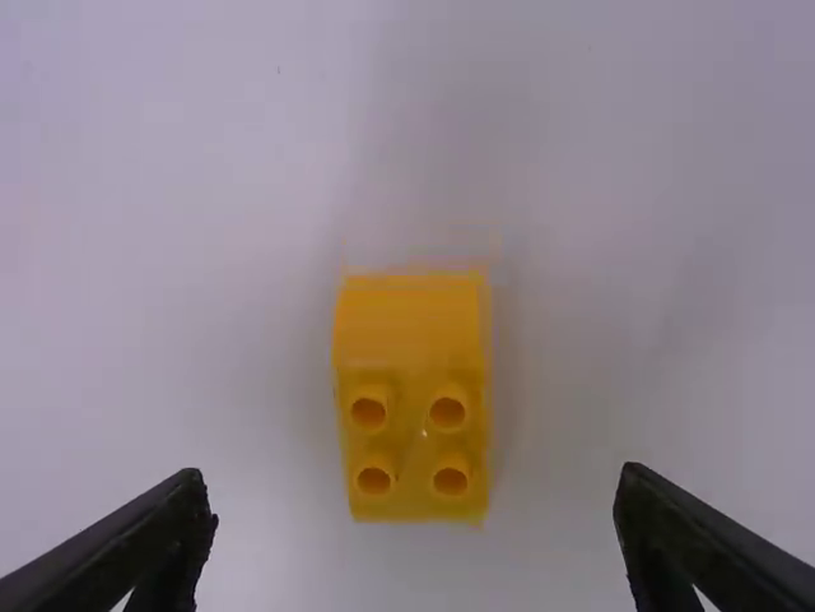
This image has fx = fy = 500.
Query: Is the pointing axis of your fingers within 1 cm of the studded yellow plastic block near (414,344)? Yes or no?
Result: No.
Query: I need the approach-axis distance from the fingertips to the studded yellow plastic block near (414,344). Use cm. Number only.
Result: 1.5
